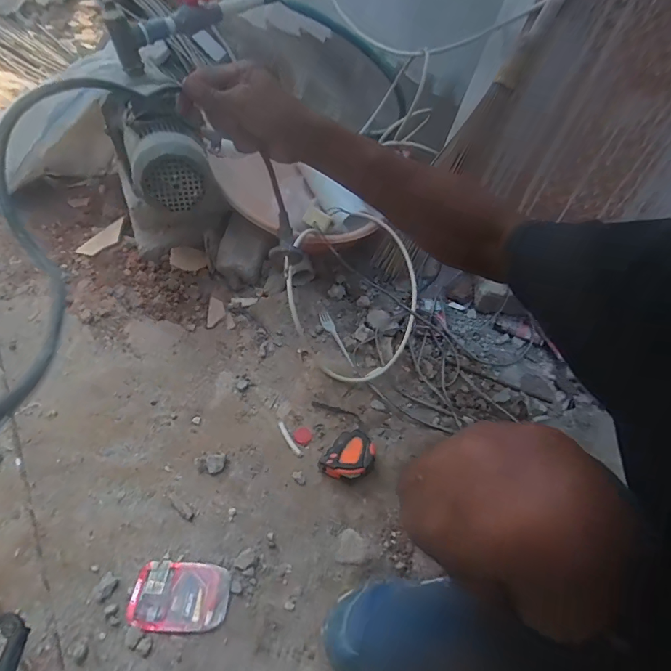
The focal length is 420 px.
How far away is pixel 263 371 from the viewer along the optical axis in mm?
821

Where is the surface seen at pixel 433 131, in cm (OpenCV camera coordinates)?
(30.0, -62.9, 129.1)

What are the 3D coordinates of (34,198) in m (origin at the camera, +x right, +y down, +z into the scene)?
(-0.796, -0.362, 1.110)

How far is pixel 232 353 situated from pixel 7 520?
0.432 meters

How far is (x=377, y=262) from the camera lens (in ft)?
3.354

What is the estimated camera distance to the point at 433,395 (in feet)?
2.660

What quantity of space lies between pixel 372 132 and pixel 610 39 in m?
0.744

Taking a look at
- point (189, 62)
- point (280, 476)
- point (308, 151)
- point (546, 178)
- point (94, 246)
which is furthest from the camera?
point (189, 62)

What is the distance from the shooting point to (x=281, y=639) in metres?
0.555

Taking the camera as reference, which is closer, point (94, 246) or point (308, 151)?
point (308, 151)

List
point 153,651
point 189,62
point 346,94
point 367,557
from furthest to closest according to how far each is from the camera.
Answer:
point 189,62, point 346,94, point 367,557, point 153,651

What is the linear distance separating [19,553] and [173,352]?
0.381m

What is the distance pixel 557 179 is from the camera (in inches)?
32.42

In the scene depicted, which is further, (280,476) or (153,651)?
(280,476)

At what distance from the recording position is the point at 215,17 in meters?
0.864

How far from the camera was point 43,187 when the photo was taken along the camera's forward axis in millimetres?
1134

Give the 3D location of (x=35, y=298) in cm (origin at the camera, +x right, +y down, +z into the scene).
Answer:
(-63.3, -7.7, 88.5)

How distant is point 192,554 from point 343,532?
22.5 cm

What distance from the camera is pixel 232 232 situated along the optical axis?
921mm

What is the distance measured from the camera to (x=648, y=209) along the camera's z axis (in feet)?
2.440

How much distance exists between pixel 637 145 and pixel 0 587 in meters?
1.183

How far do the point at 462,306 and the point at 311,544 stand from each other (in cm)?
60.9

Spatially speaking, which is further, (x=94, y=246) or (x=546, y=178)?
(x=94, y=246)
